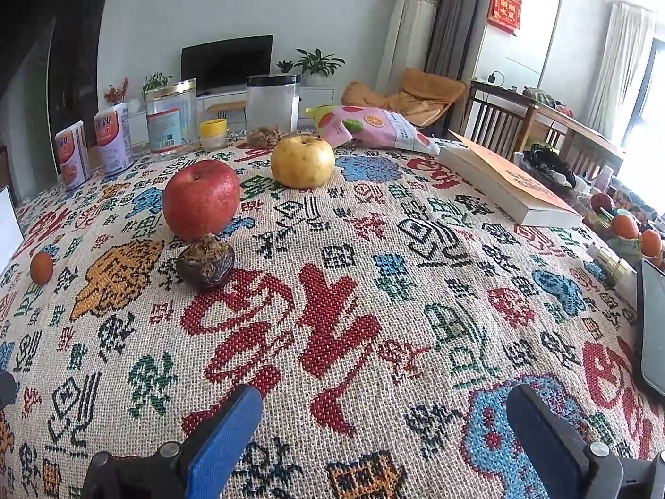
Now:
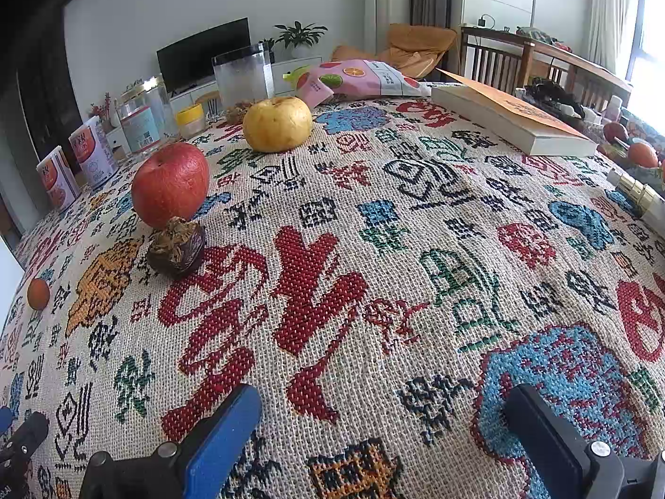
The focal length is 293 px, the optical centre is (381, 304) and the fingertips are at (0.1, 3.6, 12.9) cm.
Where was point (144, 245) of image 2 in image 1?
[166, 251]
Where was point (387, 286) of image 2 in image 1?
[397, 330]
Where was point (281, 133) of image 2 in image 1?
[307, 172]
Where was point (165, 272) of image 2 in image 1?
[190, 282]
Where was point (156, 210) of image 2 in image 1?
[189, 222]
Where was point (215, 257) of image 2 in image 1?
[241, 279]
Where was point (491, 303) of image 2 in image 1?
[480, 353]
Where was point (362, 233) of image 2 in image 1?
[377, 281]
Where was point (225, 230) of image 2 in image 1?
[252, 256]
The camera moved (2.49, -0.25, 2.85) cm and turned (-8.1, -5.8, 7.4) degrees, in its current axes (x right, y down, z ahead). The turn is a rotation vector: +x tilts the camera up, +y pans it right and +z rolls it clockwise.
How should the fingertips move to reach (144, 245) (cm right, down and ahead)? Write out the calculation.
Match in image 1: (166, 251)
Lens distortion: too large to triangulate
Estimated depth ≈ 16.7 cm
Right of the camera ≈ -18.3 cm
Down from the camera ≈ -4.5 cm
From the fingertips = (right, down, depth) - fingertips = (-18.3, -4.5, 16.7) - (0.1, 3.6, 12.9) = (-18.4, -8.1, 3.8) cm
Is that point where the fingertips would close? no
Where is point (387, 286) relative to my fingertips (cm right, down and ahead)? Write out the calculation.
Match in image 1: (397, 330)
Lens distortion: small
Corrected for the turn = (397, 330) rotated by (8.1, 5.8, -7.4) degrees = (427, 284)
Parallax in x = 427 - 387 = 40 px
Pixels from centre = 427 - 381 = 46 px
Depth = (focal length · move right - pixels from centre · move ahead) / parallax = (293 · 2.49 - 46 · 2.85) / 40 = (729.57 - 131.1) / 40 = 598.47 / 40 = 15.0 cm
Right of the camera = (x - centre x) · depth / focal length = (387 - 381) · 15.0 / 293 = 0.3 cm
Down from the camera = (y - centre y) · depth / focal length = (286 - 304) · 15.0 / 293 = -0.9 cm
From the fingertips = (right, down, depth) - fingertips = (0.3, -0.9, 15.0) - (0.1, 3.6, 12.9) = (0.2, -4.5, 2.1) cm
Is that point where the fingertips would close? no
